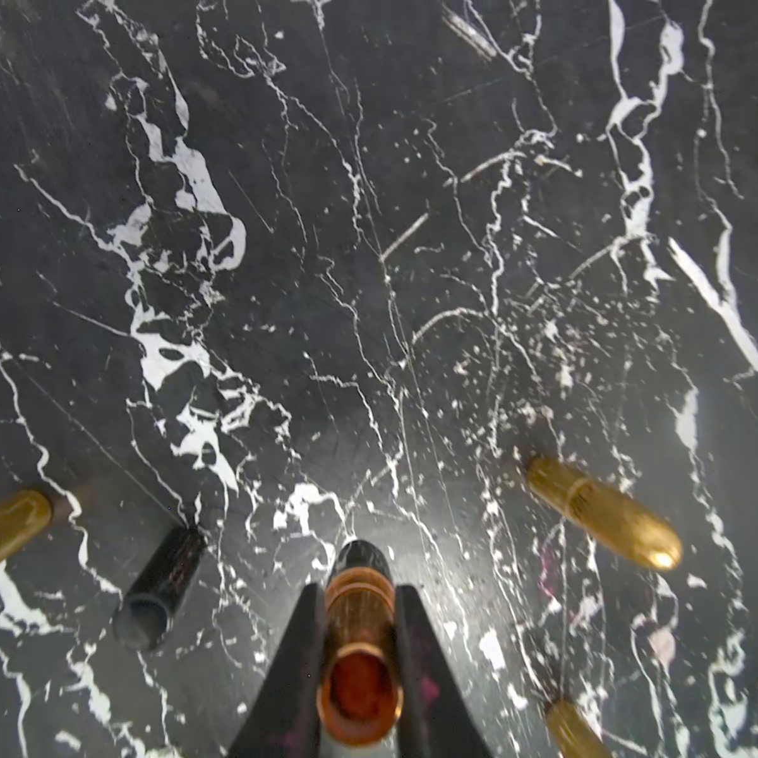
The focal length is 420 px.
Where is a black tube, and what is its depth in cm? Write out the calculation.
Location: (151, 604)
Edge pixels: (138, 577), (182, 599)
Size in pixels = sqrt((182 - 138)**2 + (599 - 577)**2) = 49 px
Physical size ~ 1.7 cm
Distance = focal length * physical size / size in pixels = 420 * 1.7 / 49 = 14.6 cm
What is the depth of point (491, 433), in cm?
19.6
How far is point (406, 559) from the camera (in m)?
0.20
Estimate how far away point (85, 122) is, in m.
0.17
